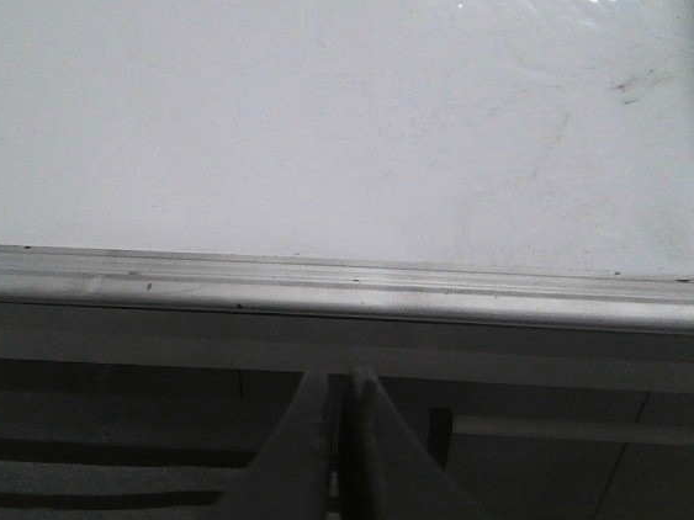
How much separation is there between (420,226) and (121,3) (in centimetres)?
14.1

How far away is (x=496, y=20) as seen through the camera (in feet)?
0.746

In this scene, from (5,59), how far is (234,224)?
107mm

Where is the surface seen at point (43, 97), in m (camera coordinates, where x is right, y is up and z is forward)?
(-0.114, 0.061, 0.228)

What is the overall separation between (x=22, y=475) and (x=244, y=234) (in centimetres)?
21.7

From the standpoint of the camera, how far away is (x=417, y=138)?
22.7 centimetres

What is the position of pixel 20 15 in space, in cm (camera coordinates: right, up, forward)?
(-12.4, 9.3, 22.8)

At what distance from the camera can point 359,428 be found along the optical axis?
91mm

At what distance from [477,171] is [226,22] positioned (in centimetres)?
11.0

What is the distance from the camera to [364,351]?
0.226 meters

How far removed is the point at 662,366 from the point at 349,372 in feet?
0.369

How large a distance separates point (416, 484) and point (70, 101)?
20.8 centimetres

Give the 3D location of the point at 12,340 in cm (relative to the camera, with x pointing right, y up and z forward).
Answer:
(-12.8, -3.1, 23.5)

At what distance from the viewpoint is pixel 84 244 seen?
227 mm

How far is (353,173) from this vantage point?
0.227 m

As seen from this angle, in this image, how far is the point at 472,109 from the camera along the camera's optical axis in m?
0.227

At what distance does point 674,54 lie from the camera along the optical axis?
0.742 feet

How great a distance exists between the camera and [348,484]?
9.8 centimetres
